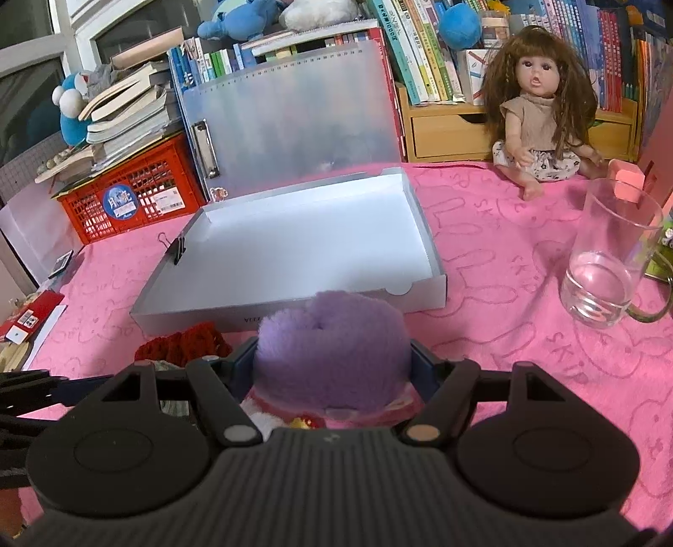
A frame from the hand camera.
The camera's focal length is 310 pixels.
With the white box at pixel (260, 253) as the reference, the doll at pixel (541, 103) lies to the right in the picture.
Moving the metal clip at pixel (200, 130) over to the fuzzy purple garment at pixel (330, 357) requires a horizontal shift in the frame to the right.
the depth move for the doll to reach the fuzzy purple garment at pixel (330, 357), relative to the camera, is closer
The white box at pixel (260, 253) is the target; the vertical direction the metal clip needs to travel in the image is down.
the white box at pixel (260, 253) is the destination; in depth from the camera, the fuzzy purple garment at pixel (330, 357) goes farther
